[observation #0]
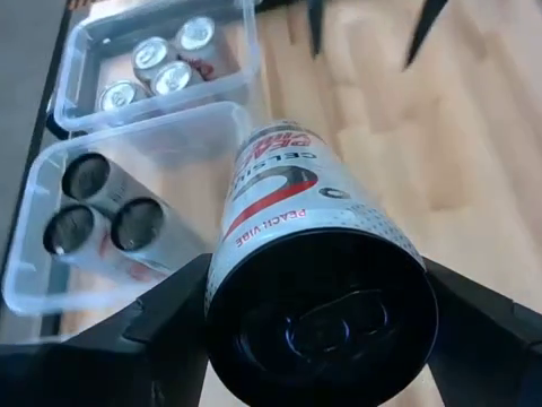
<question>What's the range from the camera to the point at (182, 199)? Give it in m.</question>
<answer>Approx. 0.531 meters.</answer>
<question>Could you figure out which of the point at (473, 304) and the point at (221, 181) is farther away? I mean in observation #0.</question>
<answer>The point at (221, 181).</answer>
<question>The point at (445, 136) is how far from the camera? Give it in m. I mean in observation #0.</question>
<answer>Approx. 0.470 meters.</answer>
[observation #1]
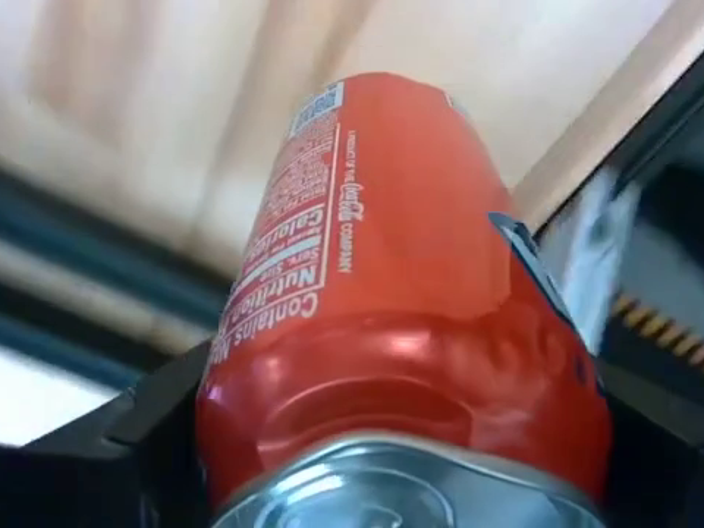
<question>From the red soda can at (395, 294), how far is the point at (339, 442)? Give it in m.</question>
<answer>Approx. 0.019 meters.</answer>
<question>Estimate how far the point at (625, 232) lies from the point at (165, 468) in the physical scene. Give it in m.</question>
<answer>Approx. 0.166 meters.</answer>
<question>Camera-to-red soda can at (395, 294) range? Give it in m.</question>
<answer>Approx. 0.062 meters.</answer>
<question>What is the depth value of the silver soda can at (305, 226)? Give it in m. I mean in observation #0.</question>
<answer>Approx. 0.079 meters.</answer>
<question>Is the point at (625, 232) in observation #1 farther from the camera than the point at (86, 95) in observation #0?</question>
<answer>Nope.</answer>
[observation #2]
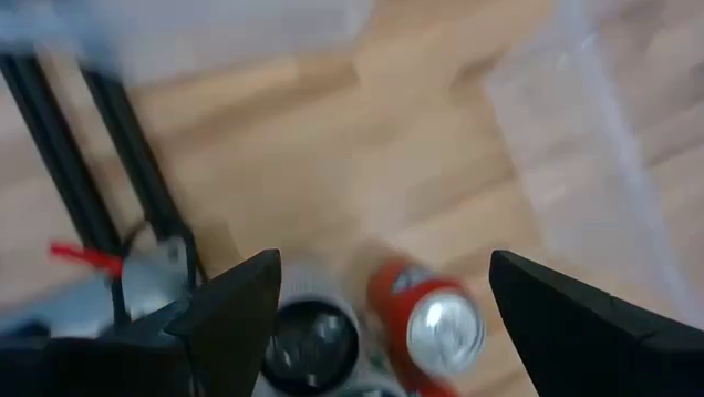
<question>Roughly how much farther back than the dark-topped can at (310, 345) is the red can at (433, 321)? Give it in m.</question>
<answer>Approx. 0.034 meters.</answer>
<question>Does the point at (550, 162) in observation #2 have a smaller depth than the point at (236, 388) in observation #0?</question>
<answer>Nope.</answer>
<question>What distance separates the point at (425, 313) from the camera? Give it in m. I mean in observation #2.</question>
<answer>Approx. 0.230 meters.</answer>
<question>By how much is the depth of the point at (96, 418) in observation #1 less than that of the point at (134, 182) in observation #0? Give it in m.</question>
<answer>0.352 meters.</answer>
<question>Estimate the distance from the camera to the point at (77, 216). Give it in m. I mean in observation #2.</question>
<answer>Approx. 0.297 meters.</answer>
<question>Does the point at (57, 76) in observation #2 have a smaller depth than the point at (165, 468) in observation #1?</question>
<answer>Nope.</answer>
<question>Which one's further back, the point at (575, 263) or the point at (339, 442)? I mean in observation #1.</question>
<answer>The point at (575, 263).</answer>
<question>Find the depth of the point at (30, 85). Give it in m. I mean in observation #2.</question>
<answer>Approx. 0.300 meters.</answer>
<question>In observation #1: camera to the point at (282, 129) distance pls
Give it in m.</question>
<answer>Approx. 0.167 meters.</answer>
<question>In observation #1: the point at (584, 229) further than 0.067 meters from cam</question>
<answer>Yep.</answer>
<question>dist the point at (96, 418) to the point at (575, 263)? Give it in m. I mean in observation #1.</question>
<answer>Approx. 0.148 meters.</answer>
